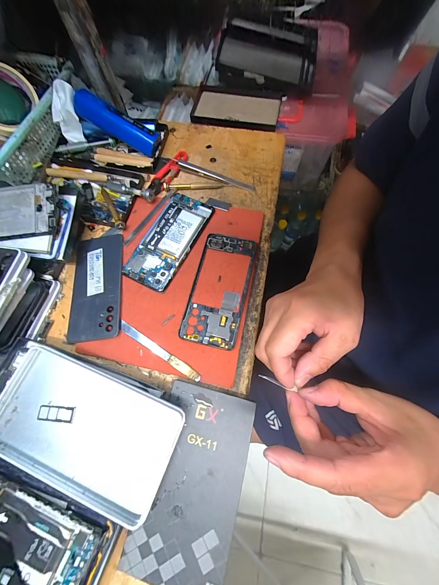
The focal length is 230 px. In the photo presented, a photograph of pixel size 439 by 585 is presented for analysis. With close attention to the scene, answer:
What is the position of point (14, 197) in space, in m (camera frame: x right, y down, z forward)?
(-0.264, -0.123, 0.298)

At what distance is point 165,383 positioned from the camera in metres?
0.281

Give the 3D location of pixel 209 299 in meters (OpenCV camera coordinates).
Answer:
(-0.013, 0.009, 0.308)

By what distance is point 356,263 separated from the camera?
0.244 metres

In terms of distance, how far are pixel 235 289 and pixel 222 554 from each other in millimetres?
264

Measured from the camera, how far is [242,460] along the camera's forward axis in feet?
0.776

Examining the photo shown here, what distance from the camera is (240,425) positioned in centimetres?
24.9

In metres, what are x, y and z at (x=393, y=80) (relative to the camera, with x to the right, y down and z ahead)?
(0.351, -0.428, 0.467)

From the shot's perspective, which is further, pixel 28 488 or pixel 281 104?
pixel 281 104

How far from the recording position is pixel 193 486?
0.230 m

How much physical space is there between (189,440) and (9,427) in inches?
7.16

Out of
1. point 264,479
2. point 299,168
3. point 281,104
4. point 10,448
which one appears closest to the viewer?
point 10,448

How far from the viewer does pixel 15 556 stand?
0.628ft

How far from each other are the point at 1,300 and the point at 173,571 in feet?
1.033

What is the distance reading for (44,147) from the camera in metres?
0.369

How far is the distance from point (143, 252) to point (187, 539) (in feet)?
1.046

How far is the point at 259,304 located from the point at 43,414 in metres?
0.267

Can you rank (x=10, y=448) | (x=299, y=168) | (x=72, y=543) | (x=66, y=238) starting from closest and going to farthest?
(x=72, y=543)
(x=10, y=448)
(x=66, y=238)
(x=299, y=168)

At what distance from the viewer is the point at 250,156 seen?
1.295 ft

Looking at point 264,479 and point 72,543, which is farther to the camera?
point 264,479

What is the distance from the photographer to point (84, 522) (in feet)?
0.677

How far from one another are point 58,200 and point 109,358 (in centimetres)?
21.5

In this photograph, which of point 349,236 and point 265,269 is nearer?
point 349,236
